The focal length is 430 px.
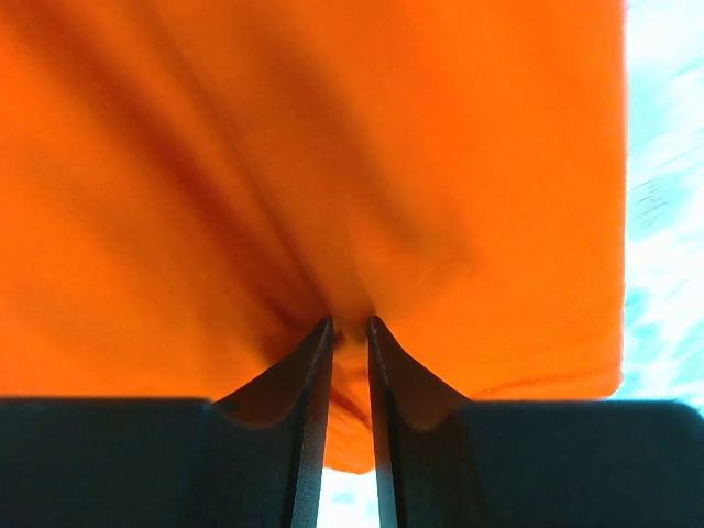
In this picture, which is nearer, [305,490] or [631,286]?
[305,490]

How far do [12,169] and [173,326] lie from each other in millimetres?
60

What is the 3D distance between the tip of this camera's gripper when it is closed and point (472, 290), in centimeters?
4.5

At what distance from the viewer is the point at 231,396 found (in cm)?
8.2

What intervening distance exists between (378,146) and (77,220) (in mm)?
81

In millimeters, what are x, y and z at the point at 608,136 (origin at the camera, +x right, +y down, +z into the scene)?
(75, -38, 125)

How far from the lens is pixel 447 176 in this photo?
0.406 feet

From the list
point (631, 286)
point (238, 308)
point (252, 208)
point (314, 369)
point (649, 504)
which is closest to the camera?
point (649, 504)

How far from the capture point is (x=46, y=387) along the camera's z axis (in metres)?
0.143

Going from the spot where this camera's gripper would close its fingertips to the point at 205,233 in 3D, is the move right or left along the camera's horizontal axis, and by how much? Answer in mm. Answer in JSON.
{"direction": "left", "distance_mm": 40}

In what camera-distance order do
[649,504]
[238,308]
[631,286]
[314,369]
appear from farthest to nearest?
[631,286]
[238,308]
[314,369]
[649,504]

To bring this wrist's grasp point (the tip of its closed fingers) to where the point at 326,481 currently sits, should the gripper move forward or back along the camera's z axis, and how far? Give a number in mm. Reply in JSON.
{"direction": "forward", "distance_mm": 67}

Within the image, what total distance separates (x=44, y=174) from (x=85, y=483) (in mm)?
100

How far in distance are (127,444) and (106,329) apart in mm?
118

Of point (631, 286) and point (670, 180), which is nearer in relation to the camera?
point (670, 180)

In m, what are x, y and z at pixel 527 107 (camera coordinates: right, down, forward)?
(0.047, -0.044, 0.116)

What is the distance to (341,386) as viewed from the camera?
16.6 cm

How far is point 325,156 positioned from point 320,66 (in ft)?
0.073

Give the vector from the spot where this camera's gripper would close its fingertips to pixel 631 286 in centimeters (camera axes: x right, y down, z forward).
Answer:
(11.4, -1.2, 2.3)

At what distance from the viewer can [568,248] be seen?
0.147m

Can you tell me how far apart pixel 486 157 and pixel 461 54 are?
3.0 centimetres

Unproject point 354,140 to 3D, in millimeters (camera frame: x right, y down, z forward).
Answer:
(1, -33, 112)

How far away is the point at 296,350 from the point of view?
110 mm

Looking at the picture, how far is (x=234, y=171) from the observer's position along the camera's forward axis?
11.2 centimetres

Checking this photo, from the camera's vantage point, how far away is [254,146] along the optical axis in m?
0.109

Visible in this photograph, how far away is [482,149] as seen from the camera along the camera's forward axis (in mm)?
121

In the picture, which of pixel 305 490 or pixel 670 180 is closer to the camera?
pixel 305 490
